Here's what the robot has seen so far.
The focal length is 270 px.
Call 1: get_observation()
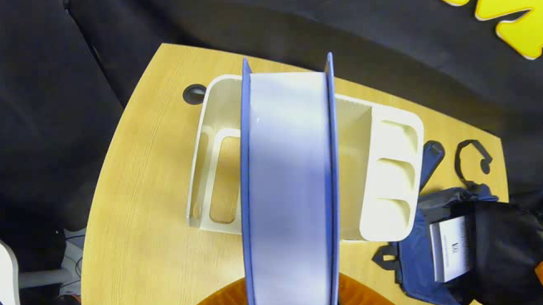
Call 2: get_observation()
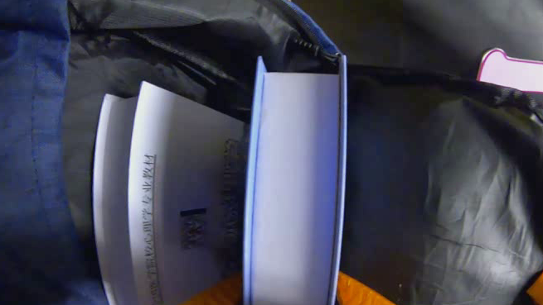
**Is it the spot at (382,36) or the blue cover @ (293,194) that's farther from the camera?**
The spot at (382,36)

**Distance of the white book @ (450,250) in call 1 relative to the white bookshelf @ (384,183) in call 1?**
Approximately 12.2 inches

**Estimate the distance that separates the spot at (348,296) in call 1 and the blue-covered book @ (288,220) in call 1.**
Approximately 2.1 inches

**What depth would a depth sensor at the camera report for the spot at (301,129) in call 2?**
Approximately 3.6 inches

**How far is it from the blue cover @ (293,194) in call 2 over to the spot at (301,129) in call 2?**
Approximately 1.0 inches

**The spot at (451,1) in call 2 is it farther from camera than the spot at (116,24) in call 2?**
Yes

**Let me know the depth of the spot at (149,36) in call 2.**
Approximately 5.0 inches

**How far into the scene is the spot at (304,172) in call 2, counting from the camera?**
Approximately 3.5 inches

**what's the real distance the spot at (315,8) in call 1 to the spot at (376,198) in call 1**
Approximately 15.3 inches

